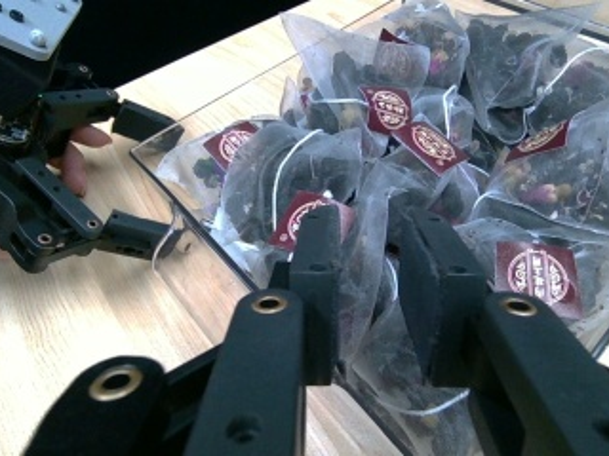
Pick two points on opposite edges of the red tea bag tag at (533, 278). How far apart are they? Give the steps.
Physical span: about 2.0 cm
Endpoints: (496, 275), (578, 283)
Span in the image = sqrt((578 - 496)^2 + (283 - 275)^2) = 82 px
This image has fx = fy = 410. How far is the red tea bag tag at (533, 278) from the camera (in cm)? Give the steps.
Distance from the camera = focal length * physical span / span in the image = 410 * 2.0 / 82 = 10.0 cm
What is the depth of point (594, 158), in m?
0.12
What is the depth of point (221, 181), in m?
0.14
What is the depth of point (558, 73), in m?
0.15
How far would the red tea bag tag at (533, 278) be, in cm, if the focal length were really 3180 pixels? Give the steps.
Distance from the camera = focal length * physical span / span in the image = 3180 * 2.0 / 82 = 77.6 cm
